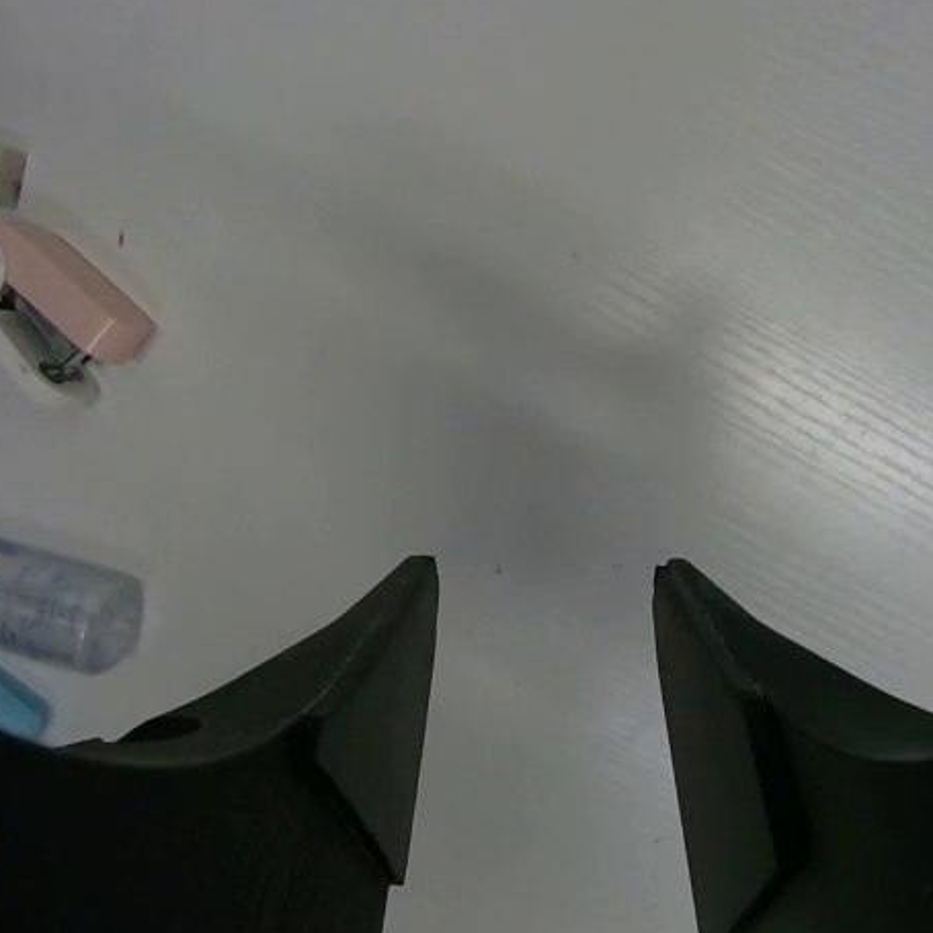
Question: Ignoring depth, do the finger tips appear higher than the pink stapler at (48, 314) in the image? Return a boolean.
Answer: false

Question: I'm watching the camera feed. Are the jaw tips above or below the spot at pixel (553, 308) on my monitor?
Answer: below

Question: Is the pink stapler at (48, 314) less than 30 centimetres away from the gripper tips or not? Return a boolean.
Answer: true

